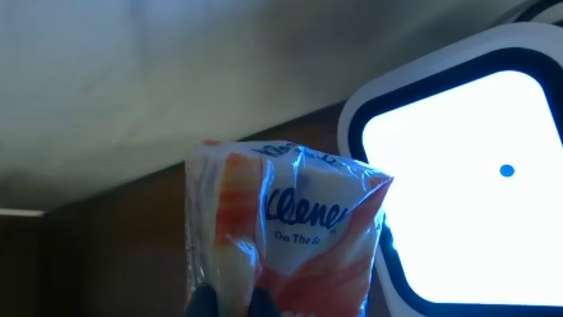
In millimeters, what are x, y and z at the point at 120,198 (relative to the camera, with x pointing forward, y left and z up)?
(536, 216, -54)

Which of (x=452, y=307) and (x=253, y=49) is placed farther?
(x=253, y=49)

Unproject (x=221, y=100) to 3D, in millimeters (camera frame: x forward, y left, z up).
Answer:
(302, 45, 43)

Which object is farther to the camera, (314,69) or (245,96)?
(245,96)

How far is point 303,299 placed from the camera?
9.7 cm

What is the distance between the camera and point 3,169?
1.533ft

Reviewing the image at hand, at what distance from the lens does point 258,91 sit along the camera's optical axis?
290 mm

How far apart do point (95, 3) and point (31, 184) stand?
1.533ft

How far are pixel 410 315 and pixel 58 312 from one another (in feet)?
2.28

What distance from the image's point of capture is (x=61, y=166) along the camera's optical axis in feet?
1.52

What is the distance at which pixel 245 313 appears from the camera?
0.259 ft

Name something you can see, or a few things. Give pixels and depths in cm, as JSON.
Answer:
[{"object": "tissue pack", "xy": [292, 246], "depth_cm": 9.3}, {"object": "scanner", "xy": [490, 177], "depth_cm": 13.8}]

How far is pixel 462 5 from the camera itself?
0.676 feet

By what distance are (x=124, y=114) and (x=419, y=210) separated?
24.5 centimetres

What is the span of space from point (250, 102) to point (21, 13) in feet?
0.53

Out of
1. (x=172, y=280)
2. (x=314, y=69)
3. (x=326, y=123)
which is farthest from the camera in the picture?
(x=172, y=280)

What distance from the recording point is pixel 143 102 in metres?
0.30

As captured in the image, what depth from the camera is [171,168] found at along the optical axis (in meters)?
0.45
